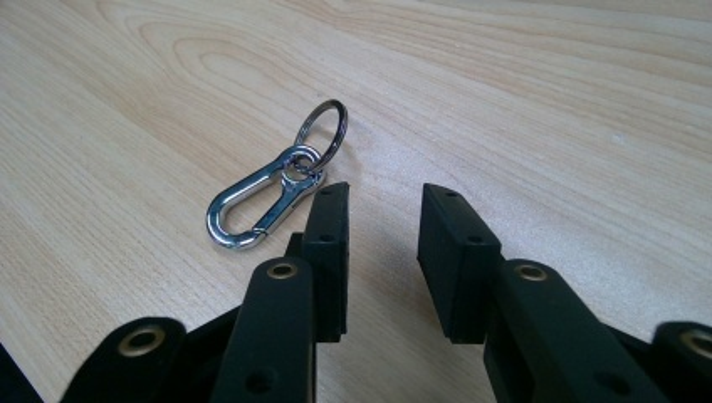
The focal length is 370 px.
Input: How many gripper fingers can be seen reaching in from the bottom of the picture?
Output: two fingers
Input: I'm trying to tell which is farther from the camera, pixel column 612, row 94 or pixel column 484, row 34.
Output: pixel column 484, row 34
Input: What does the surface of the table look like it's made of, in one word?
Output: Wood
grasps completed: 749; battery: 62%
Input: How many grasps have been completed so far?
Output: 749 grasps
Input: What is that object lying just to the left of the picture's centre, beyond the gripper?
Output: It is a carabiner clip with a key ring attached.
